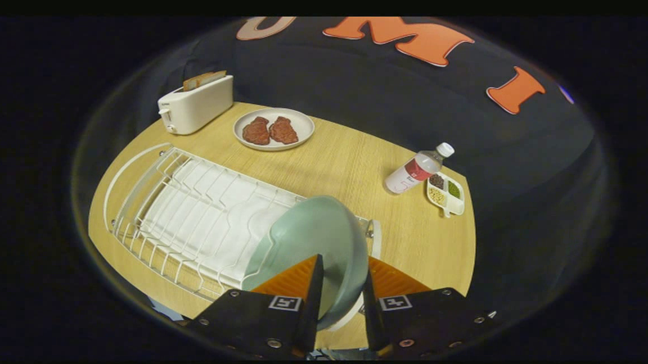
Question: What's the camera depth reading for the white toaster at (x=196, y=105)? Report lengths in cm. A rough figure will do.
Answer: approximately 31cm

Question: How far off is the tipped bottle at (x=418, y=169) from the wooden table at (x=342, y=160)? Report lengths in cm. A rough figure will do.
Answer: approximately 18cm

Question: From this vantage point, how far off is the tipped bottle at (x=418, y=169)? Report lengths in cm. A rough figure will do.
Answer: approximately 32cm

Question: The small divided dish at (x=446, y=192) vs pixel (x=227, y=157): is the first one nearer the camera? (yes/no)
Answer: no

